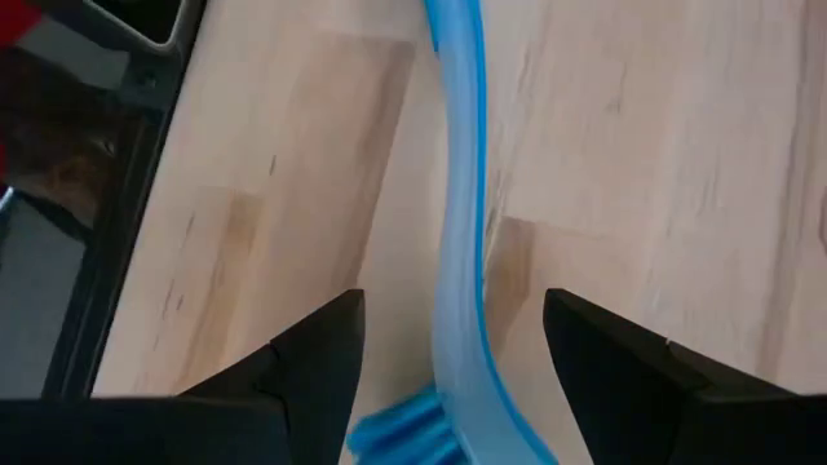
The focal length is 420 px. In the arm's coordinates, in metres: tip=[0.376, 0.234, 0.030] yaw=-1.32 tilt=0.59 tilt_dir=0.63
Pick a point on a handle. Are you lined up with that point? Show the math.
Handle: pixel (459, 260)
Where the gripper would land: (470, 304)
Gap right in the image ~ -0.003 m
Gap up in the image ~ 0.013 m
Image right, in the arm's axes = (cos(yaw), sin(yaw)) = (cos(-1.32), sin(-1.32)) = (0.248, -0.969)
Image up, in the arm's axes = (-sin(yaw), cos(yaw)) = (0.969, 0.248)
Move = gap right * image right + gap up * image up = -0.003 * (0.248, -0.969) + 0.013 * (0.969, 0.248) = (0.012, 0.006) m
Target = tip + move = (0.376, 0.234) + (0.012, 0.006) = (0.388, 0.240) m
Distance to move = sqrt(0.012**2 + 0.006**2) = 0.013 m
Lined up (within 0.02 m)? 0.013 < 0.02, so yes
